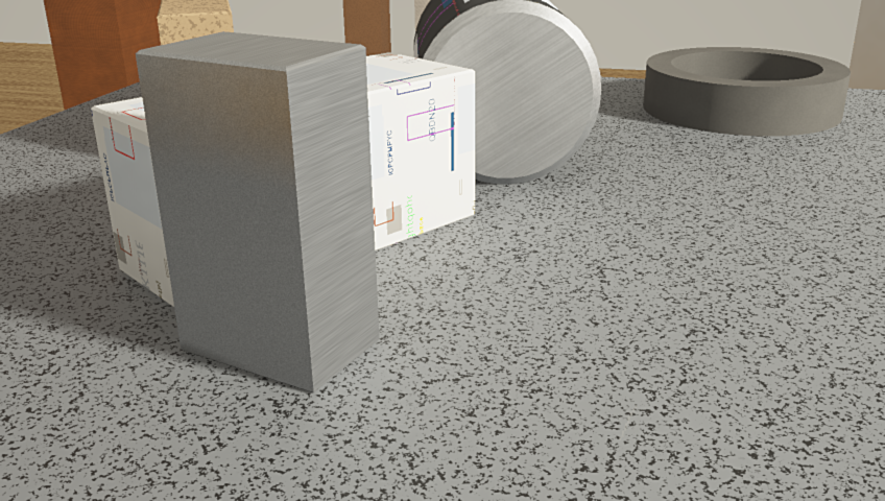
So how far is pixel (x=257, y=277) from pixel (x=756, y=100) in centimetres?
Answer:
29.0 centimetres
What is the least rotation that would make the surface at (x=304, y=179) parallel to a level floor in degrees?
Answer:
90°
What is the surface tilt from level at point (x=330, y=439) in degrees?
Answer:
0°
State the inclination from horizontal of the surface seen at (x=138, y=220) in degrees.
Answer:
90°
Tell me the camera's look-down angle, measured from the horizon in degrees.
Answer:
24°
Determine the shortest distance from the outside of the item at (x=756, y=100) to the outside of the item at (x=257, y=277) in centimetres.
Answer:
25.2 centimetres
